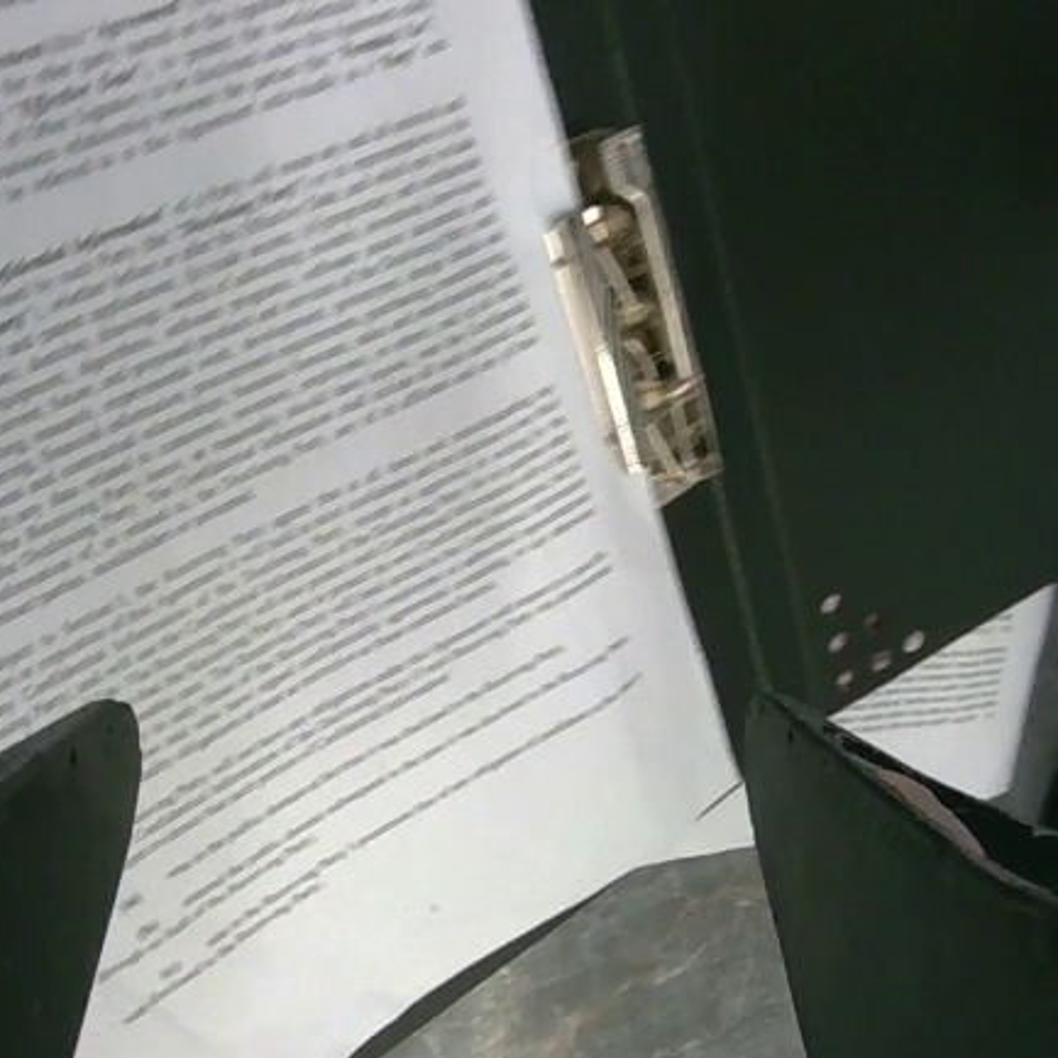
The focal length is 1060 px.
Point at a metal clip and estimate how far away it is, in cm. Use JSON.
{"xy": [609, 245], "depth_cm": 26.6}
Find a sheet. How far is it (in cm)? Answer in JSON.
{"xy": [10, 311], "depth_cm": 20.2}
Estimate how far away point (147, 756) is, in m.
0.237
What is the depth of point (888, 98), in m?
0.303
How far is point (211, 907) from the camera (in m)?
0.253
